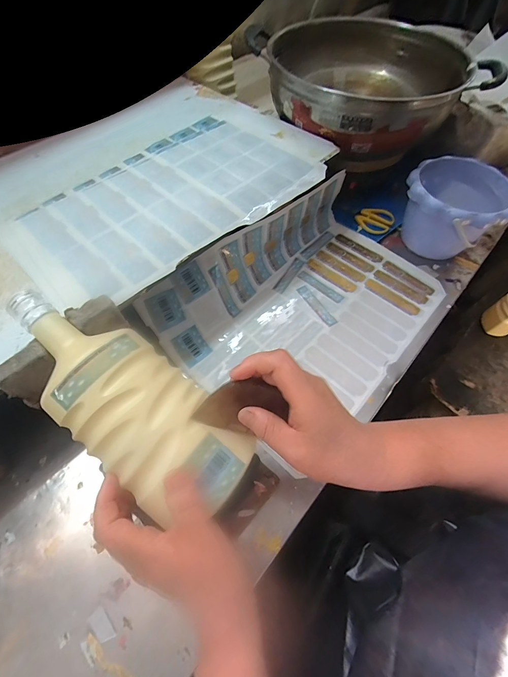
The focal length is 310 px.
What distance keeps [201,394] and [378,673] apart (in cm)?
23.1

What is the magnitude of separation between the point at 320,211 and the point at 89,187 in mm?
365

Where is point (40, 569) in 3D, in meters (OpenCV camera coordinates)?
(-0.220, 0.239, 0.324)

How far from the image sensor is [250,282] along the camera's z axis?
497 millimetres

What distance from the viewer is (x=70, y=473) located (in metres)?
0.373

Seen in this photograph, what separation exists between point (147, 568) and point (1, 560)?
0.222 m

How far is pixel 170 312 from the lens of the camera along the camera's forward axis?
0.426 meters

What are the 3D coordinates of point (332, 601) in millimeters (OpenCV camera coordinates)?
(76, 255, 303)

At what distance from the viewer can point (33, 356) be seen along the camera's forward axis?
0.278 metres

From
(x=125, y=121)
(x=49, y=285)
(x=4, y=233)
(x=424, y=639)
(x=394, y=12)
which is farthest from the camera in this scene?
(x=394, y=12)

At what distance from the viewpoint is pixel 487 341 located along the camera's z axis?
0.791m

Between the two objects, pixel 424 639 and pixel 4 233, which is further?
pixel 4 233

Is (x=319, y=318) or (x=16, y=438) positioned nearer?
(x=16, y=438)

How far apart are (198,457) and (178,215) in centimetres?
30.1

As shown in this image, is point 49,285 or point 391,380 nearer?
point 49,285

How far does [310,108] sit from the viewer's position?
1.548 ft

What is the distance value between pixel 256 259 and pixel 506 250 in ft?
3.477

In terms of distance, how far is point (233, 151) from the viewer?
47.6 cm

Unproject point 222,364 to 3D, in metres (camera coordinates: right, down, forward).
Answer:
(-0.044, 0.036, 0.443)

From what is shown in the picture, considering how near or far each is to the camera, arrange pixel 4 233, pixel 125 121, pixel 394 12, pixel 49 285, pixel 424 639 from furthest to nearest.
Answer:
pixel 394 12
pixel 125 121
pixel 4 233
pixel 49 285
pixel 424 639

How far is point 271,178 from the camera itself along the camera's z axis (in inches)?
17.28

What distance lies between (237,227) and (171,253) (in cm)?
9.1

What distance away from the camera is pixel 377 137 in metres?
0.462
